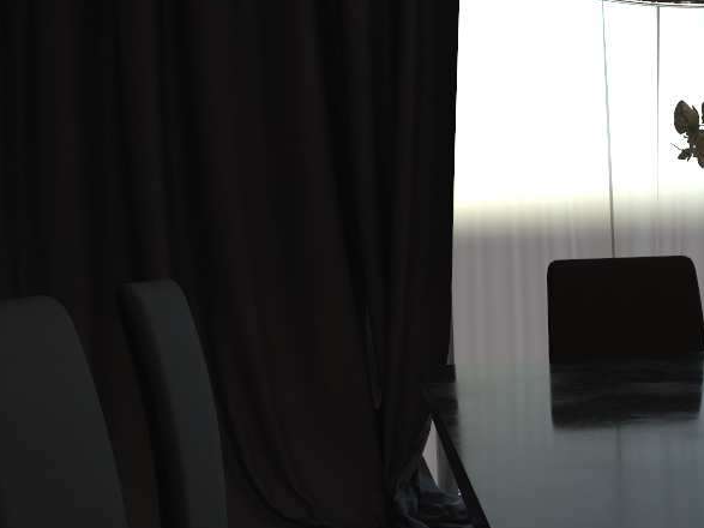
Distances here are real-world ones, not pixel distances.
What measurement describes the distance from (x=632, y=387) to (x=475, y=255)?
237cm

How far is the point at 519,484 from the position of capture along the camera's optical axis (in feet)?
3.47

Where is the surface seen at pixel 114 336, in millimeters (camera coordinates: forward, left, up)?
(3753, 776, -240)

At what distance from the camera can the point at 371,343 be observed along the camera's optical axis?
13.2 feet

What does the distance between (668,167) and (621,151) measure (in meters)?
0.21

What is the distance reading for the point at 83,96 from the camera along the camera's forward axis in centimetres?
374

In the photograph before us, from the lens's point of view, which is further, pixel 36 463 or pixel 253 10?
pixel 253 10

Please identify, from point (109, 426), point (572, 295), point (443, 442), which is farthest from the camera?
point (109, 426)

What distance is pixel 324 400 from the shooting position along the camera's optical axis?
3.88 m

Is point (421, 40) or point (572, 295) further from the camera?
point (421, 40)

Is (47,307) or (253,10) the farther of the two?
(253,10)

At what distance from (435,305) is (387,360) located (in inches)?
10.6

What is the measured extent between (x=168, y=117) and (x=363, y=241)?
0.80 metres

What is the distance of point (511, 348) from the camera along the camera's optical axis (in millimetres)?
4043

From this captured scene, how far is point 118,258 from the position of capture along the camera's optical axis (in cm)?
379

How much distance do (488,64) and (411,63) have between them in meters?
0.40

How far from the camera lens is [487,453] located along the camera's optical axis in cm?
123

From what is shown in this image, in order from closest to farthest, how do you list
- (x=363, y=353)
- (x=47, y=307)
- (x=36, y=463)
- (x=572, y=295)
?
(x=36, y=463)
(x=47, y=307)
(x=572, y=295)
(x=363, y=353)

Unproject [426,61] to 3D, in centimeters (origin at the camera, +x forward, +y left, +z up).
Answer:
(393, -27, 75)

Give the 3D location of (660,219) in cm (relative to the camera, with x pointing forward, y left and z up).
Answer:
(417, -125, 18)

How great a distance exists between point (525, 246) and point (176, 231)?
130 centimetres

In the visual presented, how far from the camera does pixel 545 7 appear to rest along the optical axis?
409 cm

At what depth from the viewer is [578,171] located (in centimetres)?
411
